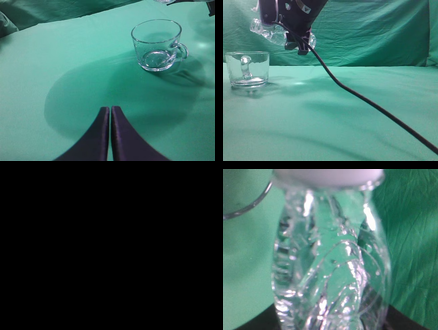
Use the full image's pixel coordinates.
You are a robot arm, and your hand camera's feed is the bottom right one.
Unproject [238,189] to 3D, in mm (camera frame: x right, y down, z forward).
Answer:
(-87, -51, 156)

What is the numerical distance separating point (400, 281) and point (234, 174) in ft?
1.254

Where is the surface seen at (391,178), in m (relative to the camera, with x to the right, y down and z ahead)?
(0.172, -0.186, 0.473)

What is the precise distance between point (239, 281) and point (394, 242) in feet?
1.182

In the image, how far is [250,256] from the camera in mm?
175

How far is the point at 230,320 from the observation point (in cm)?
16.5

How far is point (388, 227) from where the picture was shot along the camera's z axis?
0.438 m

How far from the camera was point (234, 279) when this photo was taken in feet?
0.535

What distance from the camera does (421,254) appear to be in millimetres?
391

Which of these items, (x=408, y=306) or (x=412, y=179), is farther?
(x=412, y=179)

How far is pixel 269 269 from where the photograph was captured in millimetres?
200

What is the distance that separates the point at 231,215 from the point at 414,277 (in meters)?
0.381

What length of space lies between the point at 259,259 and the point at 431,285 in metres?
0.359

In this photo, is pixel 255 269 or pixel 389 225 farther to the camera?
pixel 389 225

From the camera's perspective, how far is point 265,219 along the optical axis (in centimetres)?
18.6

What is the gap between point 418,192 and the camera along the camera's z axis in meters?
0.431

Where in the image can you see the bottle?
(330, 269)

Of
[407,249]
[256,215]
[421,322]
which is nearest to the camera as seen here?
[256,215]
